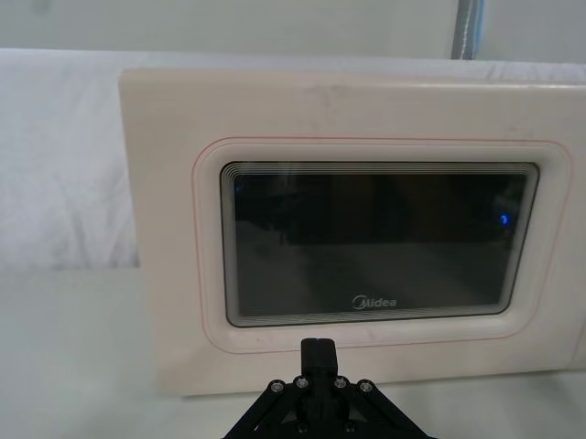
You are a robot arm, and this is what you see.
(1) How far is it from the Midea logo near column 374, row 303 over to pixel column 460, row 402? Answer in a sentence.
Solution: The distance separating the Midea logo near column 374, row 303 and pixel column 460, row 402 is roughly 4.5 inches.
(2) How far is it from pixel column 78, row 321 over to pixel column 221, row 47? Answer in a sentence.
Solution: The distance separating pixel column 78, row 321 and pixel column 221, row 47 is roughly 22.7 inches.
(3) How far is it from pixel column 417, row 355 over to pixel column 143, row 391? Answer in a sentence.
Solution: The distance separating pixel column 417, row 355 and pixel column 143, row 391 is roughly 9.2 inches.
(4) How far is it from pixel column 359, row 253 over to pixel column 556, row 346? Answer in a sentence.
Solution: The distance separating pixel column 359, row 253 and pixel column 556, row 346 is roughly 7.9 inches.
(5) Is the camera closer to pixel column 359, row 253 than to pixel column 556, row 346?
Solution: yes
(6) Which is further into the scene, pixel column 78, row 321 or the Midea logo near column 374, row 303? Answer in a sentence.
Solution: Given pixel column 78, row 321 and the Midea logo near column 374, row 303, the farther one from the lens is pixel column 78, row 321.
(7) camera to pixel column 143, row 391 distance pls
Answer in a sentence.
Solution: From the lens, pixel column 143, row 391 is about 12.1 inches away.
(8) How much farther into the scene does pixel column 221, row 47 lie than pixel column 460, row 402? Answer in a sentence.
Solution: From the viewpoint, pixel column 221, row 47 is farther than pixel column 460, row 402 by approximately 17.2 inches.
